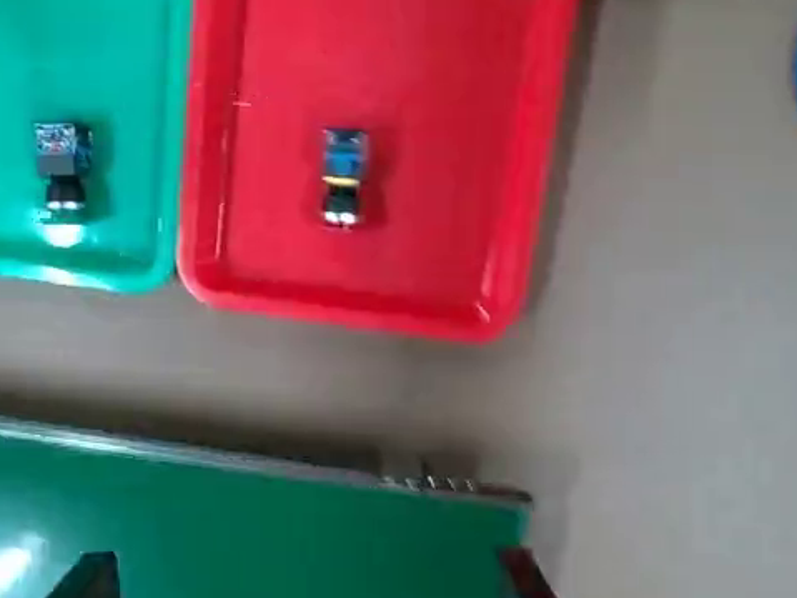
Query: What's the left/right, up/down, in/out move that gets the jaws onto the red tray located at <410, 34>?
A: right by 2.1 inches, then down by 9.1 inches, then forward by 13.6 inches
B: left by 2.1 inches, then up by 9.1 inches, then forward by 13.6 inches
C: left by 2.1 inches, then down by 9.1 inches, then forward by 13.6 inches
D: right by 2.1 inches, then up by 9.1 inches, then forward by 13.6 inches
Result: D
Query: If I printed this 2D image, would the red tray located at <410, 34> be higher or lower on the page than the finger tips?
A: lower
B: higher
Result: B
